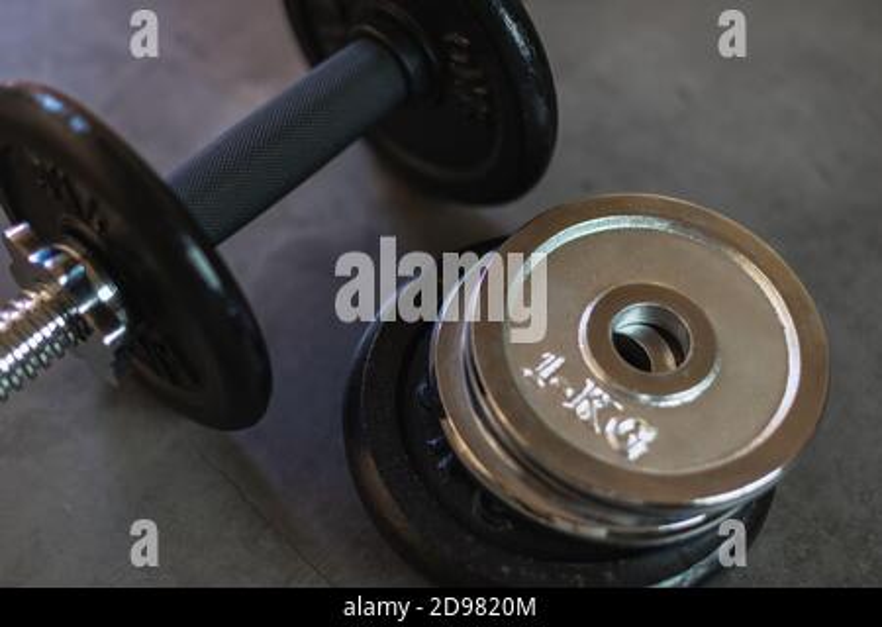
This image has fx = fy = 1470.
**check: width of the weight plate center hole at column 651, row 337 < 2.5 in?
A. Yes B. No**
A

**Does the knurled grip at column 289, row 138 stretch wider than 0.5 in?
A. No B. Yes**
B

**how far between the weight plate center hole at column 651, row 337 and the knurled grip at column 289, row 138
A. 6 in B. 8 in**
A

